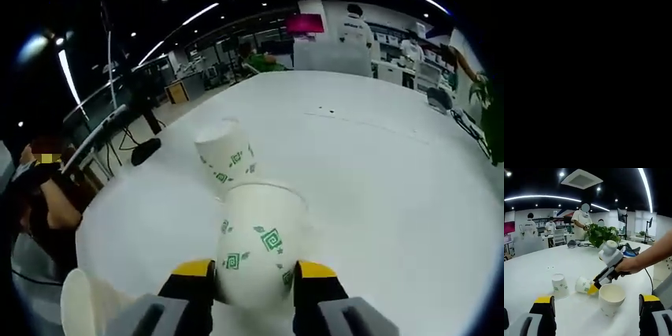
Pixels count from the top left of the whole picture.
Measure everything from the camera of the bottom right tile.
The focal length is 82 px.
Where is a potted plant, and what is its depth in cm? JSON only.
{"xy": [600, 234], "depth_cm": 77.8}
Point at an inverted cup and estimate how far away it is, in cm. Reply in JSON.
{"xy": [560, 286], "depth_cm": 27.4}
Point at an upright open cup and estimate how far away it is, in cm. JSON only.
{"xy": [611, 298], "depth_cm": 19.2}
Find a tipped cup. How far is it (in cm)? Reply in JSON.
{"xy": [583, 284], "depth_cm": 31.4}
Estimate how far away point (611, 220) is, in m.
5.49
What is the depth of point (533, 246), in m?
0.82
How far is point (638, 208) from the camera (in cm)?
429.1
